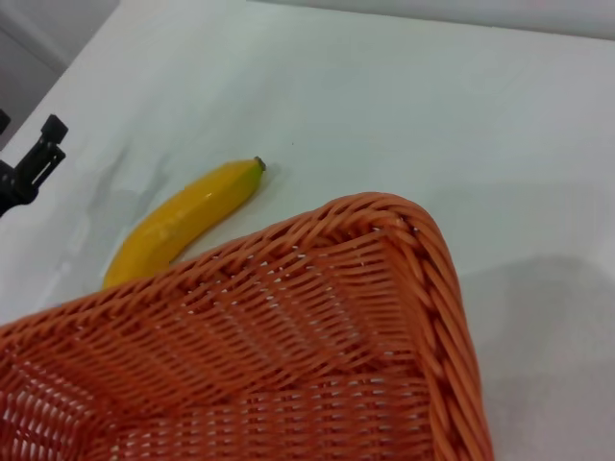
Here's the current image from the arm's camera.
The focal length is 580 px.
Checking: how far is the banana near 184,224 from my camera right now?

Approx. 48.3 cm

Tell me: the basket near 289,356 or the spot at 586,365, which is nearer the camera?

The spot at 586,365

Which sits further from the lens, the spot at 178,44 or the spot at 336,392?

The spot at 178,44

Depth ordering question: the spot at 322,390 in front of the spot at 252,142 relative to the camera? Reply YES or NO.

YES

